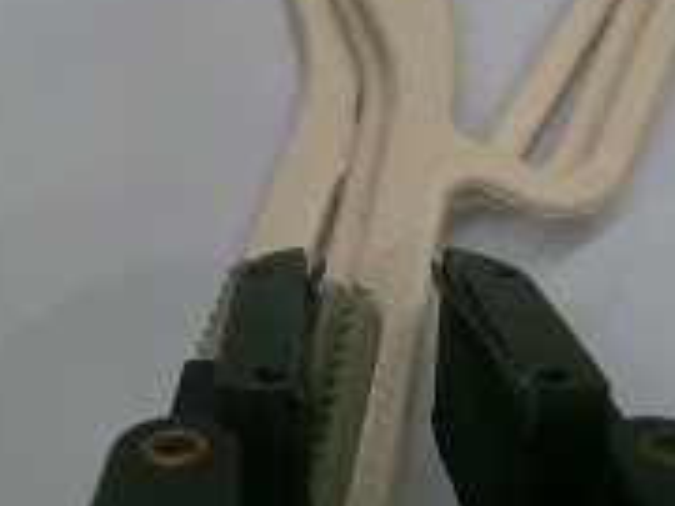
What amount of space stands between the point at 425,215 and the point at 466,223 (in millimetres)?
11

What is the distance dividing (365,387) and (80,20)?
9.1 cm

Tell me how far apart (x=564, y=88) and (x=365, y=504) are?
73 millimetres

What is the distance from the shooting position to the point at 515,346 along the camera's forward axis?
0.076 meters

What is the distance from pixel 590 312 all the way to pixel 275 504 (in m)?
0.070

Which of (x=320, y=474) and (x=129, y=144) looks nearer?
(x=320, y=474)

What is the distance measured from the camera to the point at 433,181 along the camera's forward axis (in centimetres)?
11.0

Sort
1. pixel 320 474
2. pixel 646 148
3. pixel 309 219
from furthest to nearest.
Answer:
pixel 646 148, pixel 309 219, pixel 320 474

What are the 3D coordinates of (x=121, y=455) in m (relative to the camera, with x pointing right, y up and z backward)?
(-0.018, -0.017, -0.067)

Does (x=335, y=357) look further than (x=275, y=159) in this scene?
No

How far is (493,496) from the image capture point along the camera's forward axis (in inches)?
3.06

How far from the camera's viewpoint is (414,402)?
0.100 m

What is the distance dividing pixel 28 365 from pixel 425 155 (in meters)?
0.067

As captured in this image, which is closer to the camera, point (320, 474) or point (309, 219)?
point (320, 474)

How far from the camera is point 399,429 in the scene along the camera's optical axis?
0.096m

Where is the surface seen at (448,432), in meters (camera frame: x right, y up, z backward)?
(0.012, -0.020, -0.091)

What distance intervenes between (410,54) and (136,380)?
64 mm

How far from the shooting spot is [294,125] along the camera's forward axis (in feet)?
0.411

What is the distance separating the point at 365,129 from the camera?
0.119 m

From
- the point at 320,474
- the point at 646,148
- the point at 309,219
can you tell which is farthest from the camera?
the point at 646,148

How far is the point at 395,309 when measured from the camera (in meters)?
0.101

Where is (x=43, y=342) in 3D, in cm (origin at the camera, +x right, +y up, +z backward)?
(-4.5, -1.4, -12.2)

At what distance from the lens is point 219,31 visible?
14.5cm
